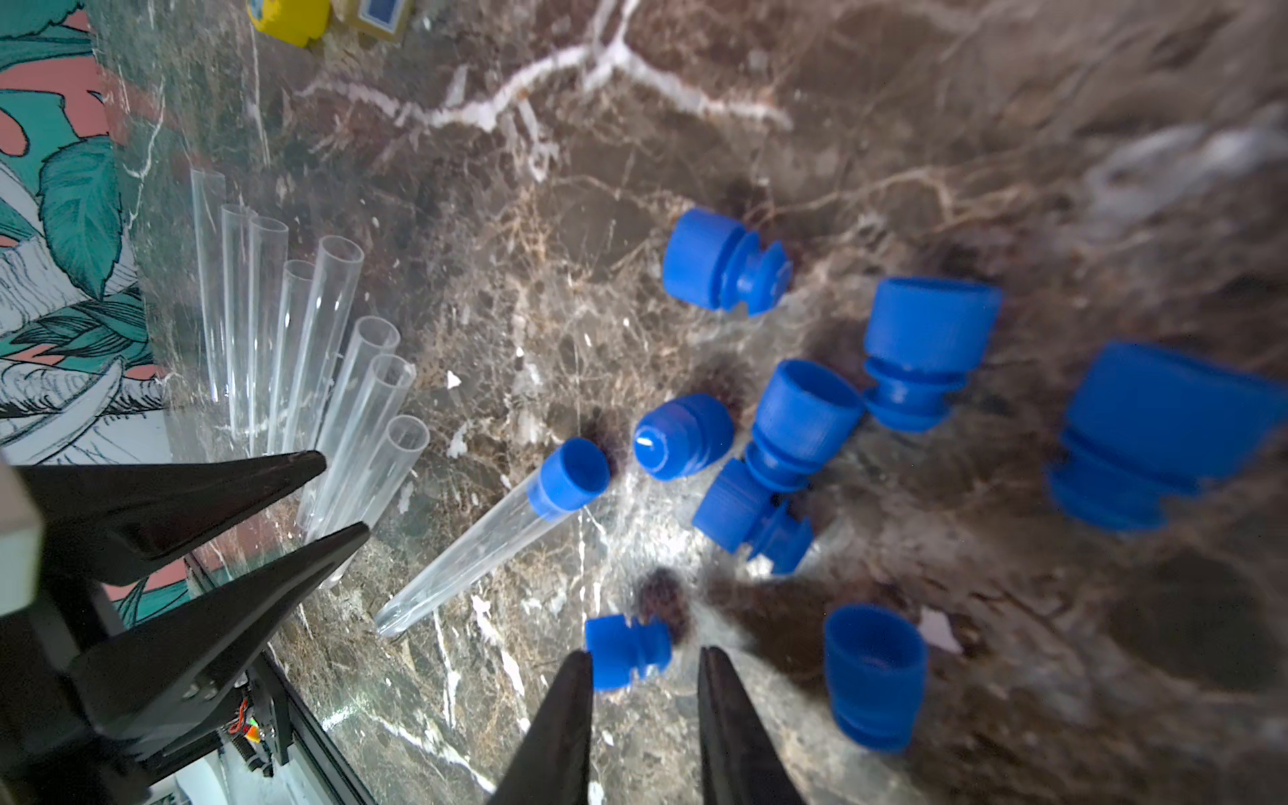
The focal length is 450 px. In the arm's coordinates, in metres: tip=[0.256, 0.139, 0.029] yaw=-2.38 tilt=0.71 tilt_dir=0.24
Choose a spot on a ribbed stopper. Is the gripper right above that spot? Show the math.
Ribbed stopper: at (627, 651)
Spot straight below the gripper: (690, 625)
Offset right in the image ≈ -0.010 m
Offset up in the image ≈ -0.005 m
Image right, in the arm's axes = (cos(yaw), sin(yaw)) = (cos(-2.38), sin(-2.38)) = (-0.724, -0.690)
Image up, in the arm's axes = (-sin(yaw), cos(yaw)) = (0.690, -0.724)
Move = offset right × image right + offset up × image up = -0.010 × (-0.724, -0.690) + (-0.005) × (0.690, -0.724) = (0.004, 0.011) m
New position = tip + move = (0.256, 0.139) + (0.004, 0.011) = (0.260, 0.150) m
Distance to move = √(0.004² + 0.011²) = 0.012 m
Lined up (within 0.02 m)? 0.012 < 0.02, so yes
